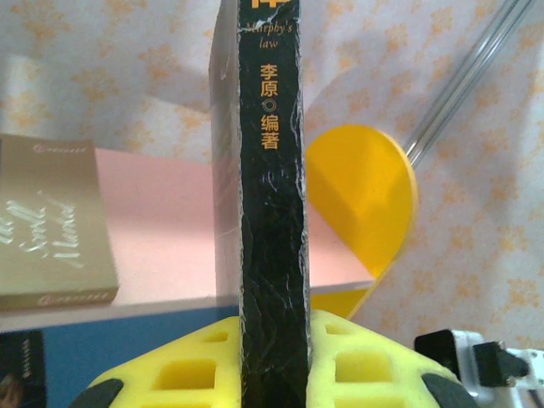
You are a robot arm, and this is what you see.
A string stretched from point (331,0) to point (460,303) would measure 588 mm.
The estimated depth of point (331,0) from the camera is 547 mm.
The vector from point (337,301) to point (424,16) has a length of 511 mm.
